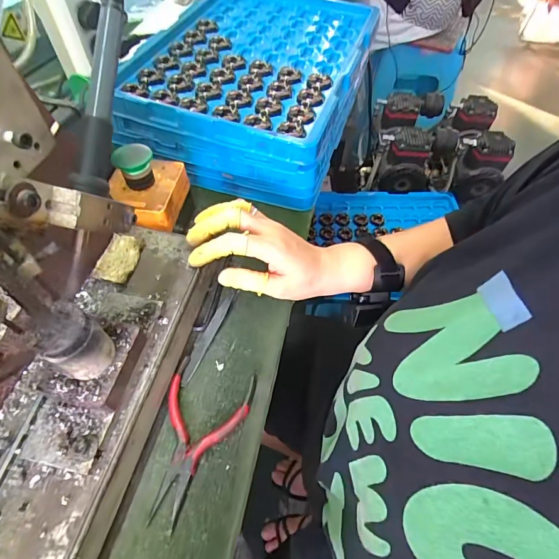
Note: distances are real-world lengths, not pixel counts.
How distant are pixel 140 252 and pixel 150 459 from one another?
17.8 cm

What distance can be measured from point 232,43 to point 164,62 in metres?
0.10

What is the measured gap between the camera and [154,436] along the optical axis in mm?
301

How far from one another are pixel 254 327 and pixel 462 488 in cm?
21.2

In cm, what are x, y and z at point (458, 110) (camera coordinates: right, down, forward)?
(46.9, -44.4, 94.4)

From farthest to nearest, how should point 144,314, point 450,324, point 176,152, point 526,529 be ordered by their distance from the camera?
point 176,152
point 144,314
point 450,324
point 526,529

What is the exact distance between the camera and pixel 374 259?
0.38 m

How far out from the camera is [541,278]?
7.39 inches

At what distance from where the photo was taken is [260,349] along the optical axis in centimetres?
34.4

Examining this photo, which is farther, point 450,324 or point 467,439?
point 450,324

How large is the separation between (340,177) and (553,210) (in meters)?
0.89

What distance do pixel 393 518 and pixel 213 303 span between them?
0.760ft

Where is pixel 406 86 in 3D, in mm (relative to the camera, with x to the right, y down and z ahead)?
(540, -821, 1520)

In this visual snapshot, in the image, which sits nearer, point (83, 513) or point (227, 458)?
point (83, 513)

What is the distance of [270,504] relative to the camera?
90.3 centimetres

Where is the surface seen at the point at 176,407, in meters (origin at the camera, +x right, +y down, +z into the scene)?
(-0.087, 0.108, 0.309)

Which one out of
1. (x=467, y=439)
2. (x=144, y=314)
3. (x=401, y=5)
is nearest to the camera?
(x=467, y=439)

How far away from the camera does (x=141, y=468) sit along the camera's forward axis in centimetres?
28.8

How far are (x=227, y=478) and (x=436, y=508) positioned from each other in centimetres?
15.9

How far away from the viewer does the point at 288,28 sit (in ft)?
1.79

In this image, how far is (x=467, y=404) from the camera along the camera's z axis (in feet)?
0.66

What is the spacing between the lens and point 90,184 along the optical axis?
0.688 feet

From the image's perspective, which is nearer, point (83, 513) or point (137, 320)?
point (83, 513)
